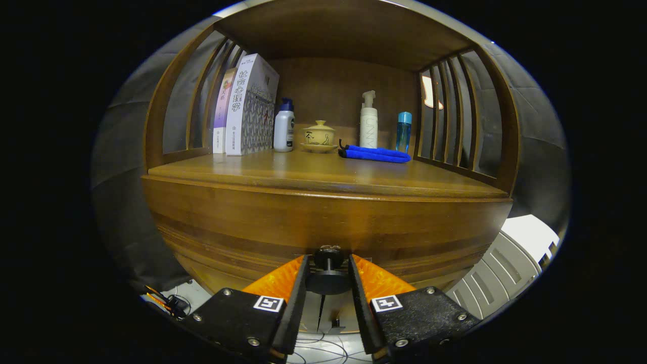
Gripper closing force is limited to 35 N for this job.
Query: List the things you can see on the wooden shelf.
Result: The shelf holds books, a white bottle with a dark blue top, a yellowish lidded bowl, a white pump bottle, a blue bottle and a blue folded item.
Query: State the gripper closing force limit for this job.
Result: The gripper closing force limit is 35 N.
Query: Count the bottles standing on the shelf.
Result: There are three bottles on the shelf.
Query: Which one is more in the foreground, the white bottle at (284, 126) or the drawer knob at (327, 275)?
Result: drawer knob
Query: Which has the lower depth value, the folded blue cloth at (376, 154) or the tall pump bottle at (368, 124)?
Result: folded blue cloth
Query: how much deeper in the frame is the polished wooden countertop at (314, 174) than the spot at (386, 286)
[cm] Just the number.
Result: 7
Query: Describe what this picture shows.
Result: A gripper with orange and black jaws is in front of a wooden cabinet whose open shelf holds books, bottles, a lidded bowl and a blue folded item.
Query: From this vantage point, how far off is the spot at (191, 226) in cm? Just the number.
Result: 13
